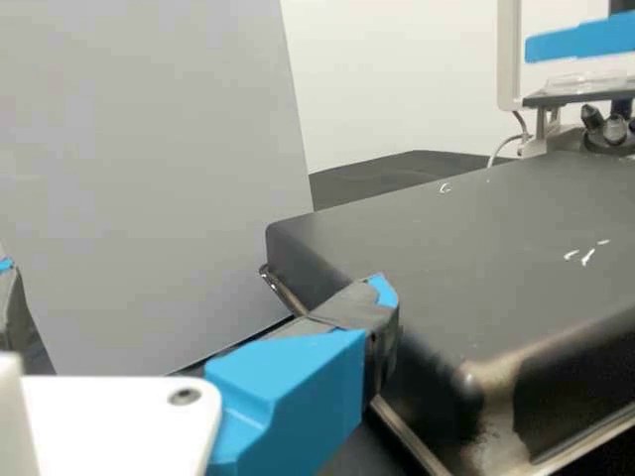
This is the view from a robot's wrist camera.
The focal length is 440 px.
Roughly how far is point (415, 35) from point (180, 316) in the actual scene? 102.8 cm.
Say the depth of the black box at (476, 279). 24.1 cm.
